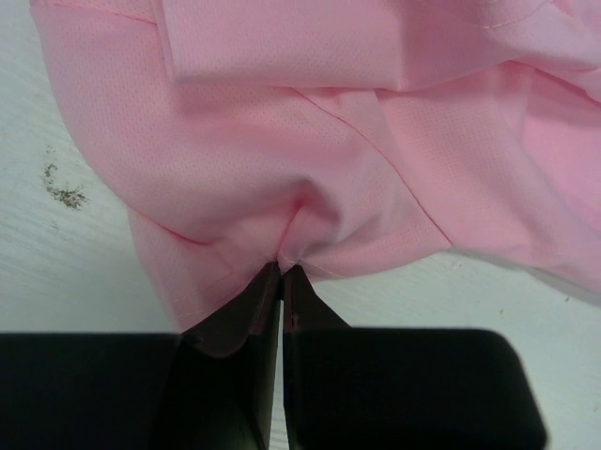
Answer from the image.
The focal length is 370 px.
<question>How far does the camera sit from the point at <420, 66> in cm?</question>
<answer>About 13.1 centimeters.</answer>
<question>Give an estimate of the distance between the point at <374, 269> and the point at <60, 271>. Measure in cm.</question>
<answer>About 12.2 centimeters.</answer>
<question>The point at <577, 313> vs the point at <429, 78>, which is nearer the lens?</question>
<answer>The point at <429, 78>.</answer>
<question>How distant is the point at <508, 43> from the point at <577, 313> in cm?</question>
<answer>About 15.6 centimeters.</answer>
